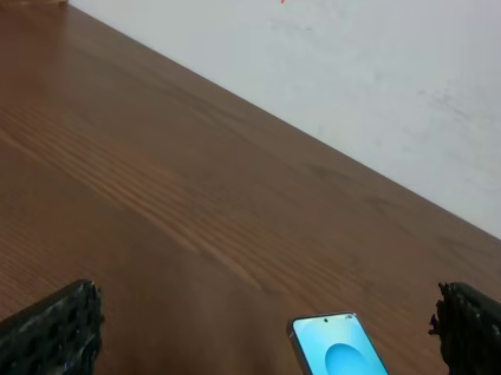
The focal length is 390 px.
**How much should the hand move in the plane perpendicular to the gripper's axis to point right at the phone @ (333,348)? I need it in mm.**
Right 51 millimetres and down 182 millimetres.

**How far is it, along the gripper's heading, from the fingertips to the phone @ (333,348)? I need it in mm.**
About 133 millimetres.

